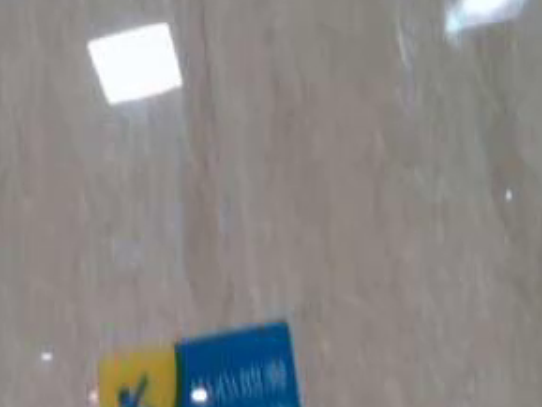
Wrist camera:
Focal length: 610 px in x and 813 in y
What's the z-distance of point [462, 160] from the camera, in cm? ~41.0cm
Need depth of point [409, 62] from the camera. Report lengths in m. ~0.434m
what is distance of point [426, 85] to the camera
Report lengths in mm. ~429mm
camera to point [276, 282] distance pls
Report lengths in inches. ~15.1in
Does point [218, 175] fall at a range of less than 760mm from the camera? yes
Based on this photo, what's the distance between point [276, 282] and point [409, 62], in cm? ~14.8cm
